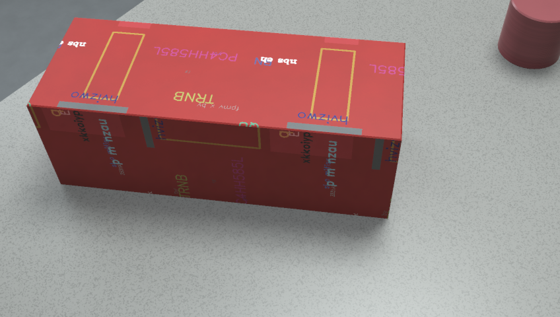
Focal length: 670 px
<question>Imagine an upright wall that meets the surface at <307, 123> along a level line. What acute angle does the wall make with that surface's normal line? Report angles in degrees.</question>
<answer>0</answer>
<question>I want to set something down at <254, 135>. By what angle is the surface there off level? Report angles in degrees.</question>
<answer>90</answer>
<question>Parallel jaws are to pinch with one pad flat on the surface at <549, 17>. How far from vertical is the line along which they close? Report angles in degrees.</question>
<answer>1</answer>
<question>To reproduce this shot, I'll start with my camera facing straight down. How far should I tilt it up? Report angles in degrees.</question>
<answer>40</answer>
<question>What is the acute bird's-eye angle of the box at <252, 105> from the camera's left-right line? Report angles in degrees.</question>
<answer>8</answer>
